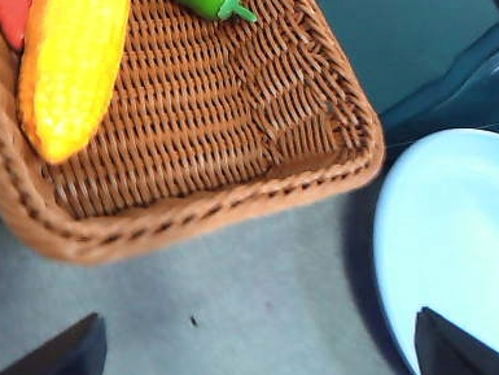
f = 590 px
Operator: What's the spacing between the jaw tips and the basket at column 227, row 120? A rough figure will do. Say it as you would aloud.
Robot: twenty-four centimetres
